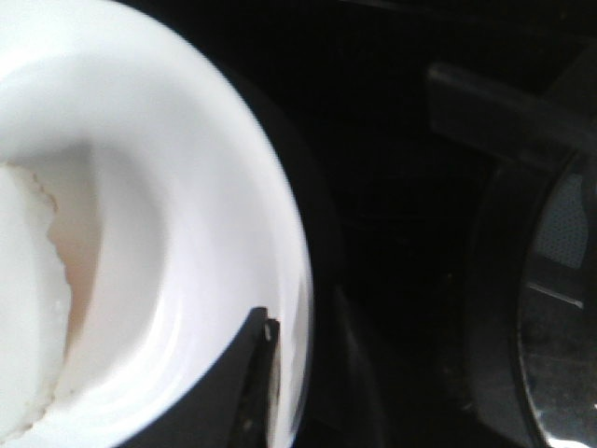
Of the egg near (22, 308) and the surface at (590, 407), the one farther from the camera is the egg near (22, 308).
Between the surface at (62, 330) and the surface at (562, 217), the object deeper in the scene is the surface at (62, 330).
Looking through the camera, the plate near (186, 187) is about 13.7cm away.
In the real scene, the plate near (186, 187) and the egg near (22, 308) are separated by 6.1cm, point to point.
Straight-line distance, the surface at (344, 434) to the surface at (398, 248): 5.8cm.
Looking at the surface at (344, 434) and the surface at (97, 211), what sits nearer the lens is the surface at (344, 434).
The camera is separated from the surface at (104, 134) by 14.3cm.
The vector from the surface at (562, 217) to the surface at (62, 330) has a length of 14.4cm.
